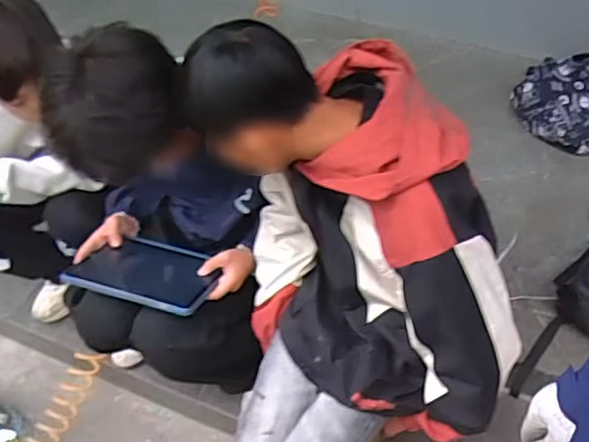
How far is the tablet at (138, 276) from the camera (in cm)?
110.8
